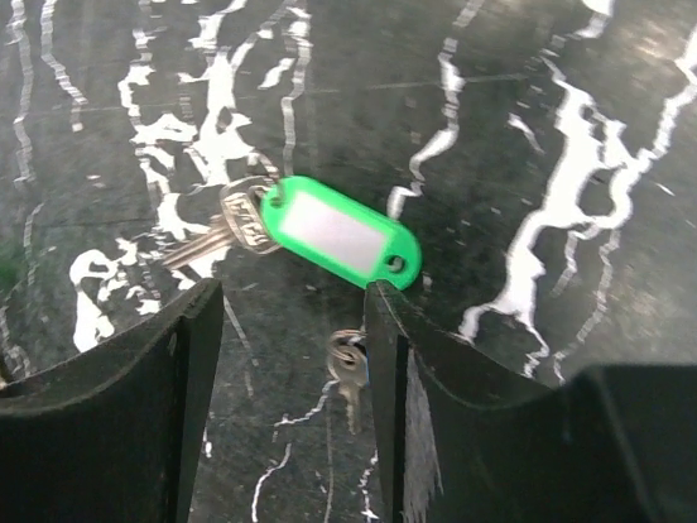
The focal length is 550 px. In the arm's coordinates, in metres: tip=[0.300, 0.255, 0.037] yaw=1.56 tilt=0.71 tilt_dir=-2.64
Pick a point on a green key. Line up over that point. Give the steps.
Green key: at (323, 225)
Going straight down, the gripper lands at: (315, 269)
Error right in the picture ≈ 0.003 m
Error up in the picture ≈ 0.014 m
Picture right, in the arm's axes = (cos(yaw), sin(yaw)) = (cos(1.56), sin(1.56)) = (0.011, 1.000)
Picture up, in the arm's axes = (-sin(yaw), cos(yaw)) = (-1.000, 0.011)
Move = error right × picture right + error up × picture up = 0.003 × (0.011, 1.000) + 0.014 × (-1.000, 0.011) = (-0.014, 0.003) m
Goal = tip + move = (0.300, 0.255) + (-0.014, 0.003) = (0.286, 0.258) m
Distance to move = √((-0.014)² + 0.003²) = 0.014 m
Lined up already (within 0.02 m)? 0.014 < 0.02, so yes
